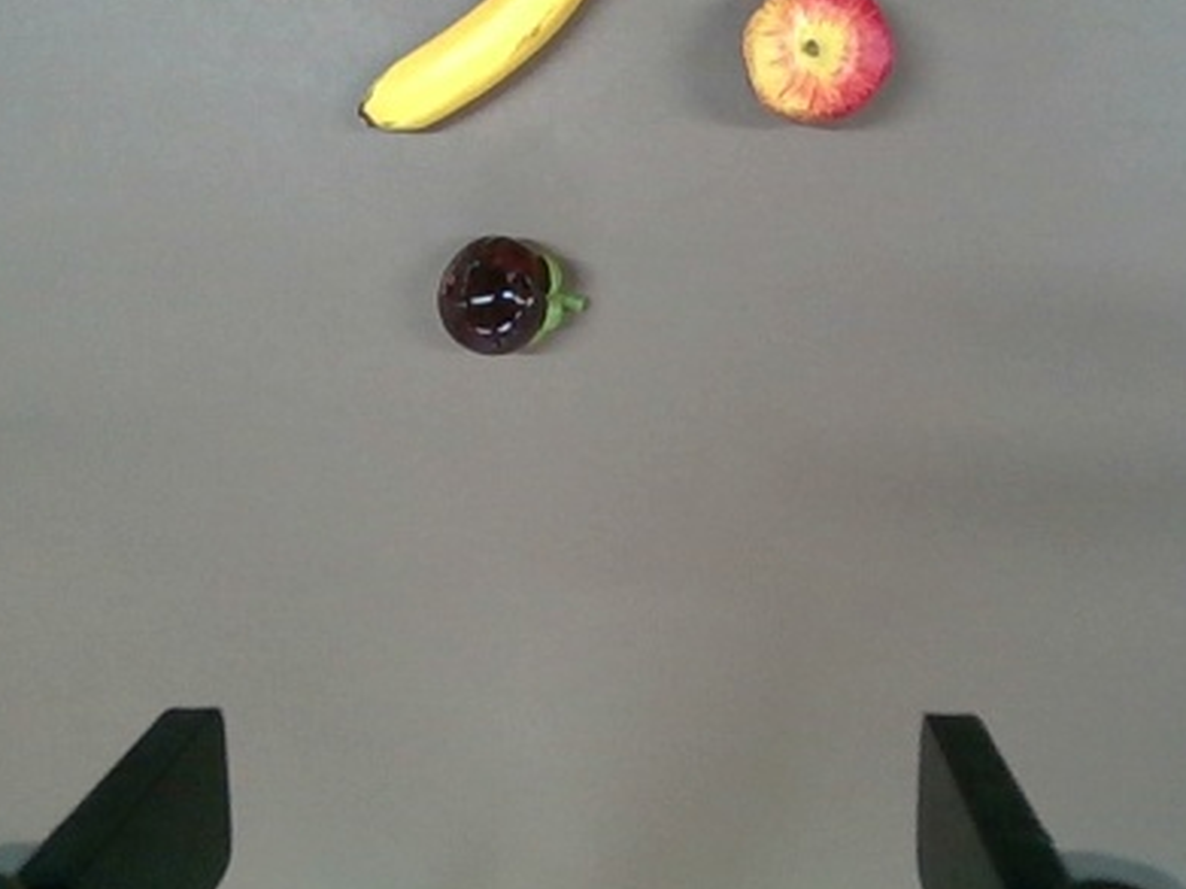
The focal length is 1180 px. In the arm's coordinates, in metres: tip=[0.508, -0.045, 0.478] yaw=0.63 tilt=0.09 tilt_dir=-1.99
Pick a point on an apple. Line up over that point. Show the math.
Apple: pixel (814, 37)
Where the gripper would land: (699, 326)
Offset right in the image ≈ 0.059 m
Offset up in the image ≈ 0.145 m
Image right, in the arm's axes = (cos(yaw), sin(yaw)) = (cos(0.63), sin(0.63)) = (0.808, 0.589)
Image up, in the arm's axes = (-sin(yaw), cos(yaw)) = (-0.589, 0.808)
Move = offset right × image right + offset up × image up = 0.059 × (0.808, 0.589) + 0.145 × (-0.589, 0.808) = (-0.038, 0.152) m
Goal = tip + move = (0.508, -0.045) + (-0.038, 0.152) = (0.470, 0.107) m
Distance to move = √((-0.038)² + 0.152²) = 0.157 m
Lined up already (within 0.02 m)? 0.157 ≥ 0.02, so no
